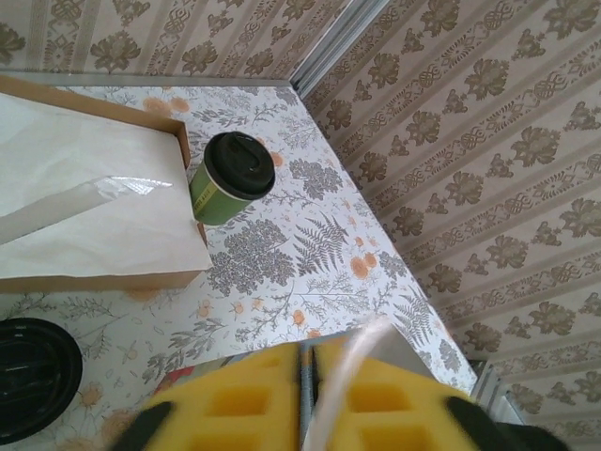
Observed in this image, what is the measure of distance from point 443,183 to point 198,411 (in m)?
0.717

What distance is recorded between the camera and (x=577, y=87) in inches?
21.60

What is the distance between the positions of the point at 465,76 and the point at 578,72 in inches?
6.45

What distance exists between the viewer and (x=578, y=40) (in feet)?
1.754

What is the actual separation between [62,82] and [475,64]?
2.084 ft

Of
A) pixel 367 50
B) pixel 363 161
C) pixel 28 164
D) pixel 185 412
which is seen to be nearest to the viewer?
pixel 185 412

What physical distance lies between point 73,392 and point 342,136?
68.9 centimetres

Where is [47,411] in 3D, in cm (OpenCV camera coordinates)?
(-20.4, 14.7, 28.8)

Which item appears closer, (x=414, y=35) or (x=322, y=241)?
(x=322, y=241)

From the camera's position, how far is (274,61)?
0.740 metres

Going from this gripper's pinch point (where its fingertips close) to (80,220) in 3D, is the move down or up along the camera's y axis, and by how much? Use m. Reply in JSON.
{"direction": "up", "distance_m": 0.040}

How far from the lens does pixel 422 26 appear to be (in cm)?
66.2

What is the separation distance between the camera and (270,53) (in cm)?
70.5

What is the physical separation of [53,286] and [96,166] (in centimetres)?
13.2

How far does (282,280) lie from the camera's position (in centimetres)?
52.5

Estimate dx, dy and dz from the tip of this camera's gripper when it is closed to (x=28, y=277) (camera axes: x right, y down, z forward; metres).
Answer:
(-0.223, 0.007, 0.197)

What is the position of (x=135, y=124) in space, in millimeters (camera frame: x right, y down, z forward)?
(-207, -125, 448)

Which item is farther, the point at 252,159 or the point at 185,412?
the point at 252,159

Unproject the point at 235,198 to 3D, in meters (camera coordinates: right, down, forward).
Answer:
(-0.077, -0.031, 0.414)

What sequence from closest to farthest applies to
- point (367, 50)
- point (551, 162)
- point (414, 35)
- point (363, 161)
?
point (551, 162), point (414, 35), point (367, 50), point (363, 161)

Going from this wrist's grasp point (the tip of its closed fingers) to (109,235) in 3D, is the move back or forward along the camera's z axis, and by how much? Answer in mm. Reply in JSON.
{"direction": "forward", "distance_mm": 261}

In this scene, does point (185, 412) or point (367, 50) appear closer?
point (185, 412)

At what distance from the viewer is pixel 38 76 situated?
0.455 metres

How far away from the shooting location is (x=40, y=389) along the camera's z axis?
0.965 feet

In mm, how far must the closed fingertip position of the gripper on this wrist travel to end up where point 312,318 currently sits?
444

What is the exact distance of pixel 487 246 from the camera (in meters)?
0.694

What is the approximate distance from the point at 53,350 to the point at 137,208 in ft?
0.510
